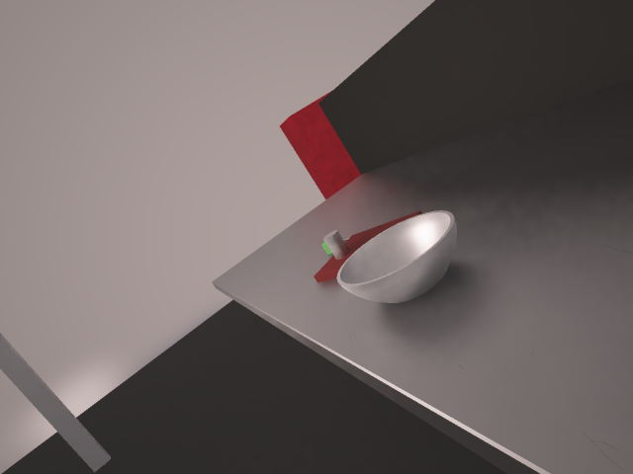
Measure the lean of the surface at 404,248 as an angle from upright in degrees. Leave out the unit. 38
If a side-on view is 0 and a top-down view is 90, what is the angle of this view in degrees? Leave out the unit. 11
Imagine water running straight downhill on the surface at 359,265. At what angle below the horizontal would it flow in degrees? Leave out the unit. 65
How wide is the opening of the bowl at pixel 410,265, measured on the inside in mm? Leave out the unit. 148
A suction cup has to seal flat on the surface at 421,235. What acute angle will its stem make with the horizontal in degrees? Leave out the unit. 33
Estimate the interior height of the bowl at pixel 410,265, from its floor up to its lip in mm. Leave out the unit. 50
